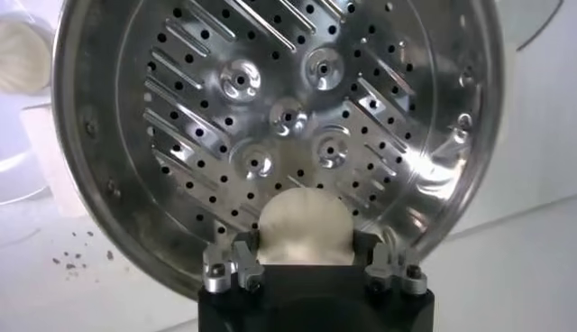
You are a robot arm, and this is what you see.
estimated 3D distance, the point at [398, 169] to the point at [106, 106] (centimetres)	26.0
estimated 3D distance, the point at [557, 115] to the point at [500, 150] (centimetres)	11.2
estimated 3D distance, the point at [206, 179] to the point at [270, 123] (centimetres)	7.8
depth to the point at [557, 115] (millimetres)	495
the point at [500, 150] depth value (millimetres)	495
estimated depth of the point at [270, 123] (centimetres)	26.3
